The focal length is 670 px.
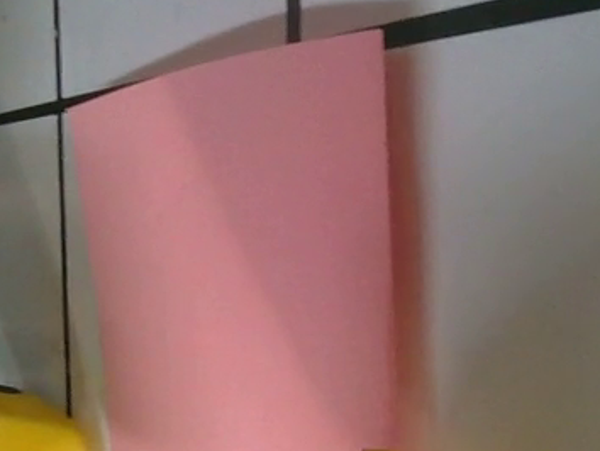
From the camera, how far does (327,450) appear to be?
11.3 cm

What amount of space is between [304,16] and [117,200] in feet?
0.241

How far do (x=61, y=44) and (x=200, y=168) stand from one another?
3.18 inches

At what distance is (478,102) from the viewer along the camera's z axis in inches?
3.55

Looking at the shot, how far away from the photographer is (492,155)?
89mm

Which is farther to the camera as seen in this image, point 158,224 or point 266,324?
point 158,224

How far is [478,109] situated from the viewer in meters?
0.090

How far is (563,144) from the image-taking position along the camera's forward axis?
0.081 meters

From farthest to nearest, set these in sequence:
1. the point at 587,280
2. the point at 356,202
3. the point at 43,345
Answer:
the point at 43,345 → the point at 356,202 → the point at 587,280

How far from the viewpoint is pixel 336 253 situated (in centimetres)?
11.0

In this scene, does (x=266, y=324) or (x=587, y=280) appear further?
(x=266, y=324)

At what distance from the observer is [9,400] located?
0.195 m

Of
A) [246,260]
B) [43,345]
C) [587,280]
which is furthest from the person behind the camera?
[43,345]

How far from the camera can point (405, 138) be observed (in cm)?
10.0

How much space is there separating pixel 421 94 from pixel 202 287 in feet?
0.211

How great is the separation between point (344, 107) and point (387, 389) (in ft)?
0.146

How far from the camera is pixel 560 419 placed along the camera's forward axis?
0.082 m

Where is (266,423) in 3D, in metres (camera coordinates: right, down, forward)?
(-0.006, 0.037, 0.126)

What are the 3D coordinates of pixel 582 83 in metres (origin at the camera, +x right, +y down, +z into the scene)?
(0.034, -0.017, 0.079)

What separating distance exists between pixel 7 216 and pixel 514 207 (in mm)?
188

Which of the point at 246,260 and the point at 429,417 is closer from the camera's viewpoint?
the point at 429,417

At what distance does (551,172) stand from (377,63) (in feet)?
0.102

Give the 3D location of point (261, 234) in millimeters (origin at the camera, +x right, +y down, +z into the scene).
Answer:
(-7, 2, 123)
